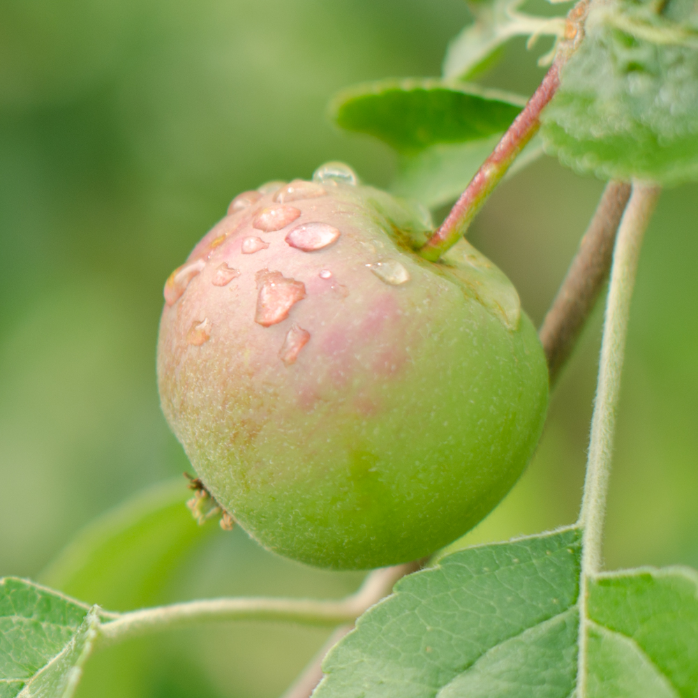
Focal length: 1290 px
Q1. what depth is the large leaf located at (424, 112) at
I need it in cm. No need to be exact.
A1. About 17cm.

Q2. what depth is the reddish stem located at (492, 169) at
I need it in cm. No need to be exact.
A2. About 13cm.

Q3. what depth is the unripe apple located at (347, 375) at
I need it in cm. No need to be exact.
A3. About 12cm.

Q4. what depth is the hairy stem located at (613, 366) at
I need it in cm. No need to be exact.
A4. About 13cm.

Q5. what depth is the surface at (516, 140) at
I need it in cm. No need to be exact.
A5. About 13cm.

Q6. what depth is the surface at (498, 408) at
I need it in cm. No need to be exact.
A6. About 13cm.

